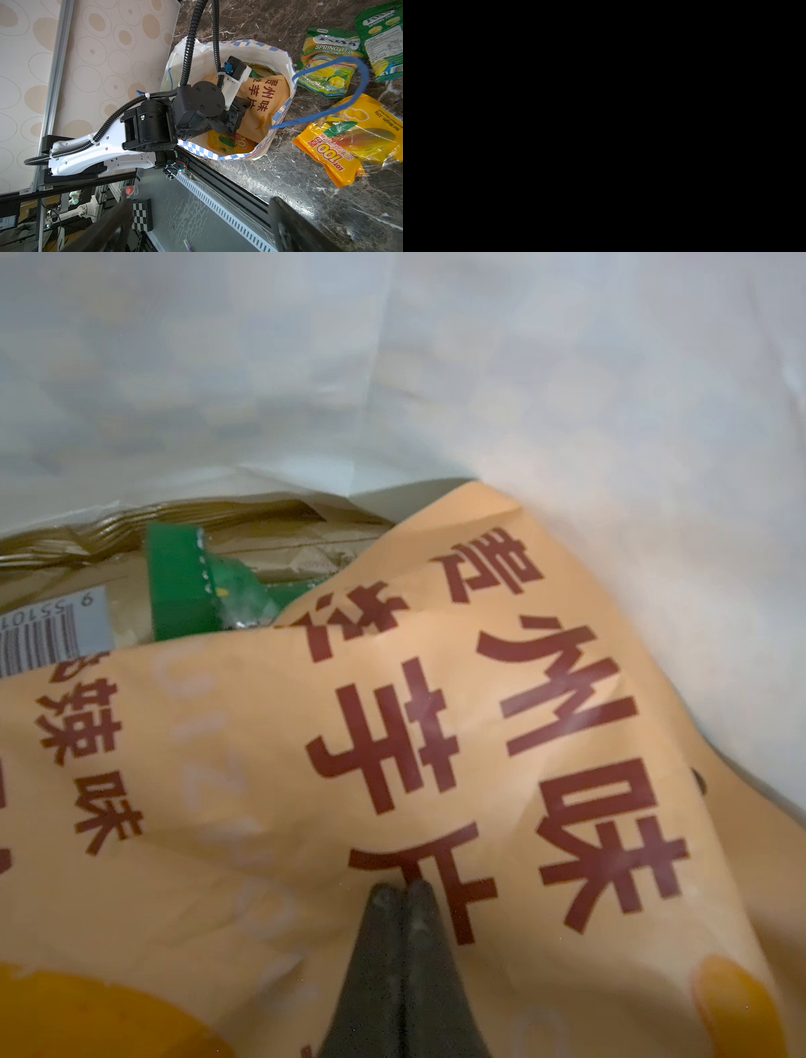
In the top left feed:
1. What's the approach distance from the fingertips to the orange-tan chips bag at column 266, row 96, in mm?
272 millimetres
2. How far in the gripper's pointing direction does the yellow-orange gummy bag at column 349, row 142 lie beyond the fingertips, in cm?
18.2 centimetres
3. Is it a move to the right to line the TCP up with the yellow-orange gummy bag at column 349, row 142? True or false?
true
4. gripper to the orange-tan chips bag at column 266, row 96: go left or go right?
right
